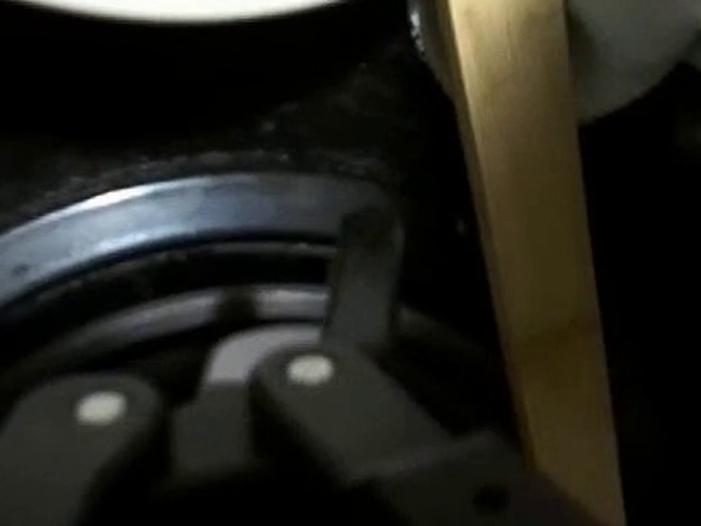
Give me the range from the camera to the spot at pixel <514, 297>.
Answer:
I'd say 27.2 cm.
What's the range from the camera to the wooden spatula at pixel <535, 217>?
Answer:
Somewhere near 26.7 cm.
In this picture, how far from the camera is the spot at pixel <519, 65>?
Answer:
Approximately 25.3 cm.
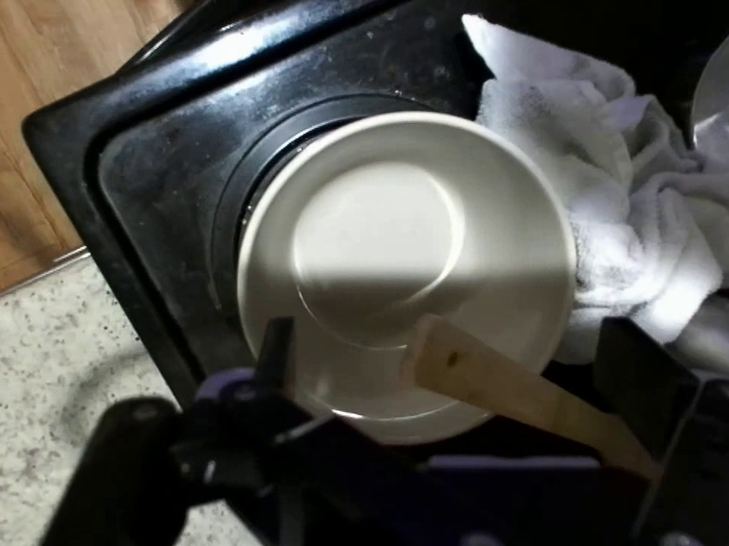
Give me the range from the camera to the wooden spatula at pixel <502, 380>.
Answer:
I'd say 23.2 cm.
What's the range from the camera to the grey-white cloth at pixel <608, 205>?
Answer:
Somewhere near 25.8 cm.
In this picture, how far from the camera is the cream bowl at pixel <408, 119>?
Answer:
Approximately 23.9 cm.
